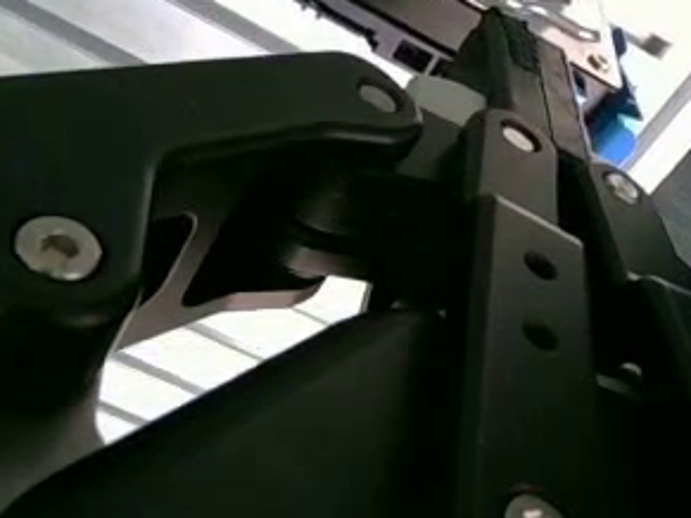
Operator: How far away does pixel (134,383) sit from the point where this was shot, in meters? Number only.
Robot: 0.502
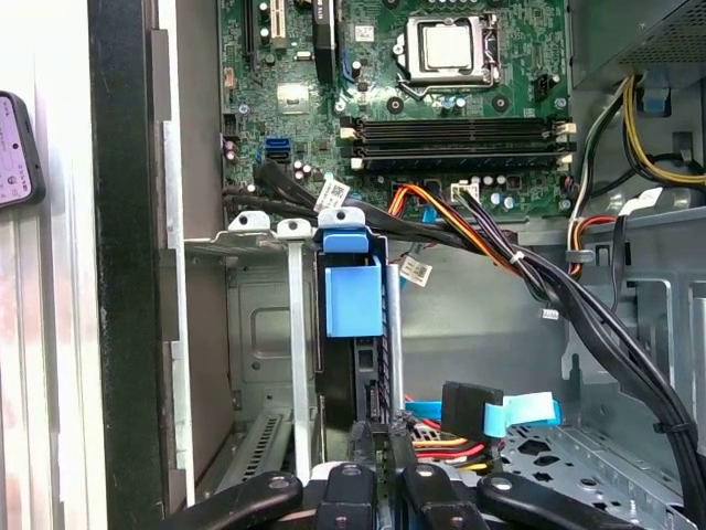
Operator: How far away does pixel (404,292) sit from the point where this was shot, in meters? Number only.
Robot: 0.322
